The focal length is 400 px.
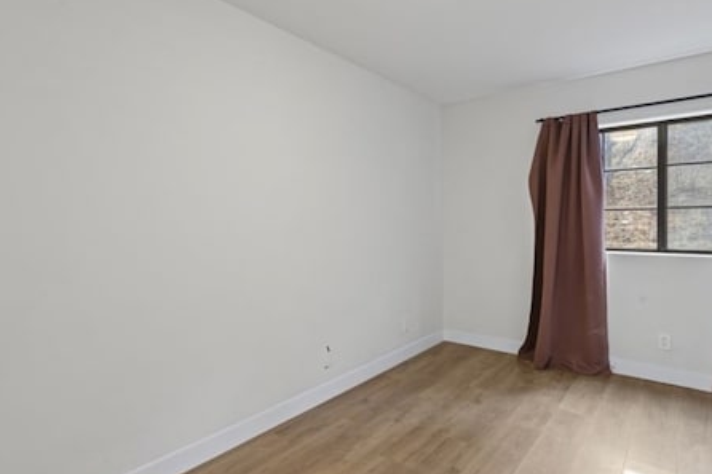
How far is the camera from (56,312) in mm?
1524

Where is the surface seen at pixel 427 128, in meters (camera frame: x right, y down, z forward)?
(0.70, -1.11, 4.18)

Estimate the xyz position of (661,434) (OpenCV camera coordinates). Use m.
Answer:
(1.81, 1.19, 2.58)

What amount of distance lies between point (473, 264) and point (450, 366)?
3.70 feet

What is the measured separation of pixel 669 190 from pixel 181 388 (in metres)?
3.86

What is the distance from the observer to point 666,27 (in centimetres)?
277

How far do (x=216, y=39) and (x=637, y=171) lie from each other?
11.3 feet

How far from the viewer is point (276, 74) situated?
2.51 m

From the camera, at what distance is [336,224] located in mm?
2996

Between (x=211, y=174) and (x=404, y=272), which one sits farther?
(x=404, y=272)

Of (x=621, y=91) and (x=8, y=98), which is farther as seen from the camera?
(x=621, y=91)

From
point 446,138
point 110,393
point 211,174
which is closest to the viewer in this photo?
point 110,393

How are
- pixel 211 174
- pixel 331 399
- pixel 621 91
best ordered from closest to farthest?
pixel 211 174 < pixel 331 399 < pixel 621 91

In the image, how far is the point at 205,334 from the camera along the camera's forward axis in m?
2.08

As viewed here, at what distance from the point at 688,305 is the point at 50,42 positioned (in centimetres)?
439

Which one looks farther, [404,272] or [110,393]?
[404,272]

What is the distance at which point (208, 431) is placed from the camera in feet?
6.85

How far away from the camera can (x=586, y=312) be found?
3.55 meters

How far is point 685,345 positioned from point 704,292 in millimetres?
429

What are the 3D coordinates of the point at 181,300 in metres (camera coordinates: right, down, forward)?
(-0.92, 0.33, 1.97)

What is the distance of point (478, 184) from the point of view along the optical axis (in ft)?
13.8

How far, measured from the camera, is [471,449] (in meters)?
2.33

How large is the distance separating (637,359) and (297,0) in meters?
3.73
